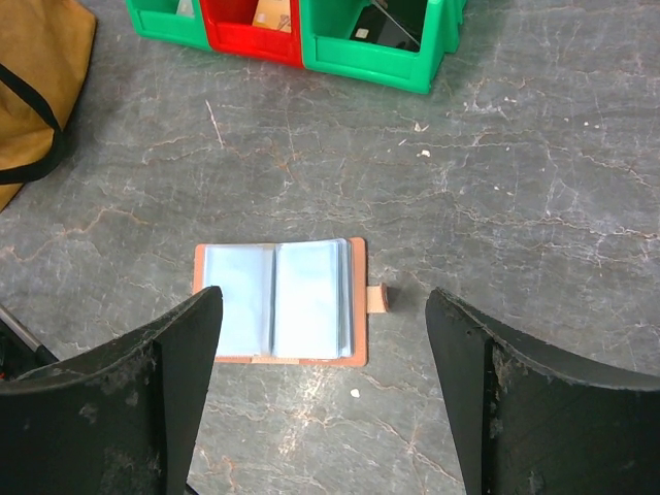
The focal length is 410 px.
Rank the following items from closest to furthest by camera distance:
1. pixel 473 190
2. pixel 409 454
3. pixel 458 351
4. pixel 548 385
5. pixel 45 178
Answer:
pixel 548 385
pixel 458 351
pixel 409 454
pixel 473 190
pixel 45 178

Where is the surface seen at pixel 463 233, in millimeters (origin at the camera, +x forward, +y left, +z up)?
(313, -105, 12)

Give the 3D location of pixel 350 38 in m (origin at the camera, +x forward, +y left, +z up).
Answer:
(0.375, -0.020, 0.197)

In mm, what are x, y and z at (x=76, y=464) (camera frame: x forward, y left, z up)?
(64, 41, -35)

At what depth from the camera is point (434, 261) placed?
31.7 centimetres

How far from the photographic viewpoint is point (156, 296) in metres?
0.414

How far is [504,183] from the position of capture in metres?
0.309

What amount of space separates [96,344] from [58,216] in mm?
182

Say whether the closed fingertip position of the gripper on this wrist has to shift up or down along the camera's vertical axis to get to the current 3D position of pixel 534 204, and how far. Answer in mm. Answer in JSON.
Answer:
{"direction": "up", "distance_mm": 50}

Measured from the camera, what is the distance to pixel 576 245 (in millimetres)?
282

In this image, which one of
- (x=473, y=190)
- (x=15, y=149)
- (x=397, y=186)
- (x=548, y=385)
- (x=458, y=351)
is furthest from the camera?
(x=15, y=149)

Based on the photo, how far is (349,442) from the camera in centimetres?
31.3

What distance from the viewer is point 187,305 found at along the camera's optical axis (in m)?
0.123

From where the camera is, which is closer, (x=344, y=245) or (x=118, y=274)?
(x=344, y=245)

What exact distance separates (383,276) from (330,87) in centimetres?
19.2

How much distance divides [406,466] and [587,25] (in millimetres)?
363

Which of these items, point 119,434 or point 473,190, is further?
point 473,190

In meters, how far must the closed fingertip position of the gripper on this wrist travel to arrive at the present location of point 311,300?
0.187

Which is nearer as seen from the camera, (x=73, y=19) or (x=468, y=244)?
(x=468, y=244)

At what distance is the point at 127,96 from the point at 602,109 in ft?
1.646

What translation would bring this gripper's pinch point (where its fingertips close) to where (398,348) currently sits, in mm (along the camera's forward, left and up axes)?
(164, -57, -59)

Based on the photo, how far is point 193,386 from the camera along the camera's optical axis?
116 mm

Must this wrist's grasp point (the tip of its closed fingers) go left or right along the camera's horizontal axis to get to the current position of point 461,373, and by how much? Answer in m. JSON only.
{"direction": "right", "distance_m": 0.039}

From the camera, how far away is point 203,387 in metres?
0.126

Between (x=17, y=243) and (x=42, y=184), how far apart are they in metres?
0.084

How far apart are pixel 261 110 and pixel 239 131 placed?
3.1 cm

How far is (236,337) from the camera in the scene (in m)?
0.340
